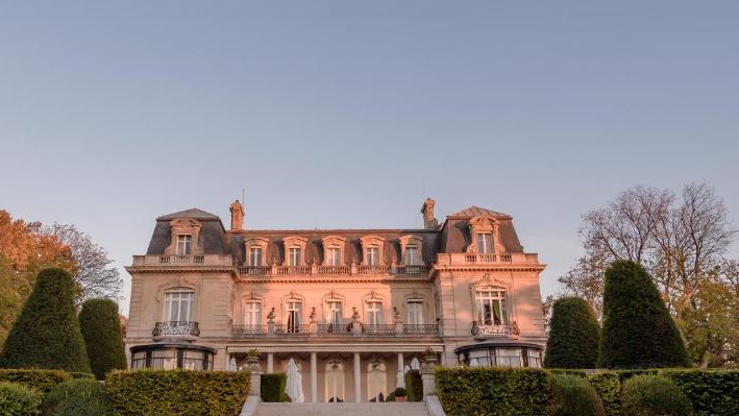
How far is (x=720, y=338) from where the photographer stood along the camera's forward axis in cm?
2589

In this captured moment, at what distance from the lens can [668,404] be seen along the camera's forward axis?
1452cm

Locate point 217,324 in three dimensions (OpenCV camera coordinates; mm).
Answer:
(-7489, 5753, 29245)

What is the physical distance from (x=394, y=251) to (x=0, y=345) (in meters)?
19.7

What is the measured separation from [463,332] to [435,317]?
7.04 ft

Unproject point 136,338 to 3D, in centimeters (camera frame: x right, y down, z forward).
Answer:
(-1137, 636, 2867)

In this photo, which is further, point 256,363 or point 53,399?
point 256,363

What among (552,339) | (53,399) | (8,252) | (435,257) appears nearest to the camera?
(53,399)

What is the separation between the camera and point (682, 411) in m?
14.6

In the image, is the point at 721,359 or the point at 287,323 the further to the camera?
the point at 287,323

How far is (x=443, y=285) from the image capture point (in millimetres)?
30976

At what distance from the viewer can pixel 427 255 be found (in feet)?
112

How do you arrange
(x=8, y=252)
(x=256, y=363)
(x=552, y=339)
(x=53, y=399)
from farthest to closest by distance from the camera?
(x=8, y=252)
(x=552, y=339)
(x=256, y=363)
(x=53, y=399)

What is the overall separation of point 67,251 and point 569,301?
26789mm

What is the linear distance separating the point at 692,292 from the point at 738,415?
47.7ft

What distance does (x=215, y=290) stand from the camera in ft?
97.7

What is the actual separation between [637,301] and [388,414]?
789 centimetres

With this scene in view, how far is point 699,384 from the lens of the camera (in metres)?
14.9

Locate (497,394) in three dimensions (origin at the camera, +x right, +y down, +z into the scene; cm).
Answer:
(330, 487, 1602)

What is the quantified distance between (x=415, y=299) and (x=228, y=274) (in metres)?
9.91

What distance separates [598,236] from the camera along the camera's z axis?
32.1 metres

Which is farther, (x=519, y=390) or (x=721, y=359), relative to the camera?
(x=721, y=359)

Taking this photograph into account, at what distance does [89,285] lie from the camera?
122 ft
